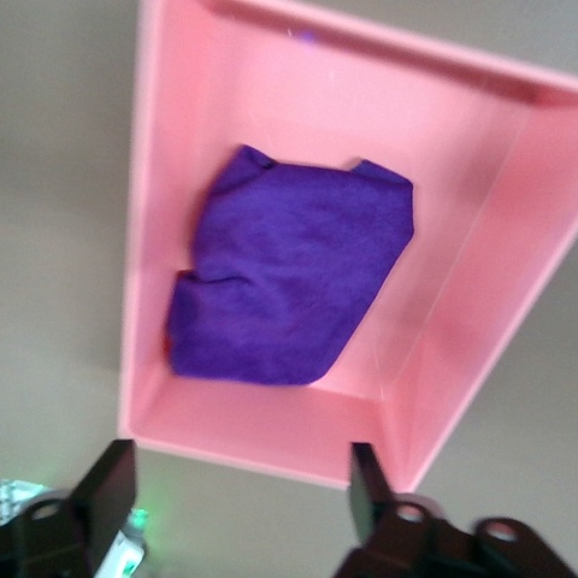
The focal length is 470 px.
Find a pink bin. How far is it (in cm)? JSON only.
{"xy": [511, 149], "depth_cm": 32.7}
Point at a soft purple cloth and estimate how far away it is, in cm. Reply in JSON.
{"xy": [300, 243], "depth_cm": 35.7}
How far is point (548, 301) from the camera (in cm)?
38.9
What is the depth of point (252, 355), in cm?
43.6
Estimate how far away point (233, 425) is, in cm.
41.0
